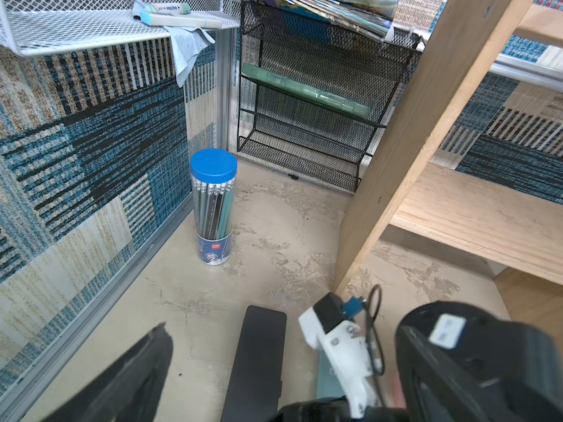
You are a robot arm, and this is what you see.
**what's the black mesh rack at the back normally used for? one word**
storage

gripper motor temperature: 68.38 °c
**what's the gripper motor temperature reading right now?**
the gripper motor temperature is 68.38 °c.

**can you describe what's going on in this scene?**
a gripper is over a worn beige surface in a cubicle with blue and cream patterned fabric walls. there's a clear container with a blue lid, a dark flat rectangular object, and a black mesh rack holding papers at the back. a wooden shelf stands on the right, and a white wire shelf is at the top left.

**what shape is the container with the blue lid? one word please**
cylinder

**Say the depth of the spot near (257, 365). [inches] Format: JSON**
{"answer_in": 13.9}

